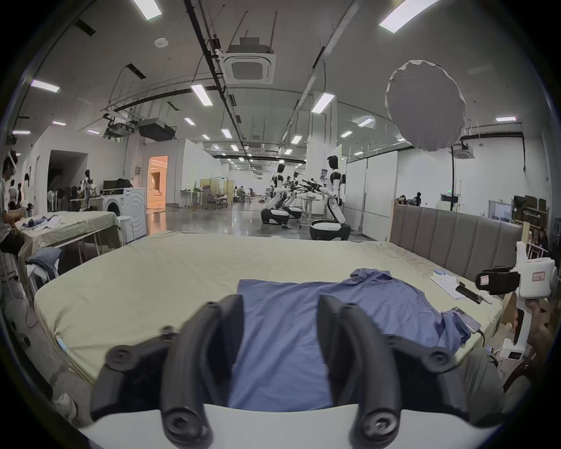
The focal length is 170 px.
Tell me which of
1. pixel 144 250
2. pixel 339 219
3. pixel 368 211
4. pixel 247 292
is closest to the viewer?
pixel 247 292

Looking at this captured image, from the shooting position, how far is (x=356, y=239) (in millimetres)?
3247

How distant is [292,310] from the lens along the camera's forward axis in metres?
0.425

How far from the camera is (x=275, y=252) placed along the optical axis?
36.28 inches

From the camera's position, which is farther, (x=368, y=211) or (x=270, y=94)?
(x=270, y=94)

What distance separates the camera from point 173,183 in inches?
246.32

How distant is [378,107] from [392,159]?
220.62 inches

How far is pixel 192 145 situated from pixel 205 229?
5514 millimetres

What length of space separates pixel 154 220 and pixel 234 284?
5015 millimetres

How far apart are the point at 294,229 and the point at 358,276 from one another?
3242mm

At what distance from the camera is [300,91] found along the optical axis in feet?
17.807

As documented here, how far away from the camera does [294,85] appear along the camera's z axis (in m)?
4.981

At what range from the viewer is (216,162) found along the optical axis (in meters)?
7.740

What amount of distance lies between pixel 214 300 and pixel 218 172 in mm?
8479

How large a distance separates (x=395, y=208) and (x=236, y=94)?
7.786 metres

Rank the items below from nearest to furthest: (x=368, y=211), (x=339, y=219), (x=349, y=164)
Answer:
(x=339, y=219)
(x=368, y=211)
(x=349, y=164)

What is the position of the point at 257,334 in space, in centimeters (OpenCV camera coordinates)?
(-5.3, 24.9, 32.5)

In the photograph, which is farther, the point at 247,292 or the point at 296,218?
the point at 296,218

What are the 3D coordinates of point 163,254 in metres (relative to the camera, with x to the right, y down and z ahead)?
(-0.601, 0.150, 0.711)

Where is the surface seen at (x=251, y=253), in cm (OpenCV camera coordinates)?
(-15.7, 15.0, 88.3)

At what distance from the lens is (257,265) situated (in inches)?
28.54

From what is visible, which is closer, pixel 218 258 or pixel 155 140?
pixel 218 258

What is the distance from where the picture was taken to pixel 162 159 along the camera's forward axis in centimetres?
604.2
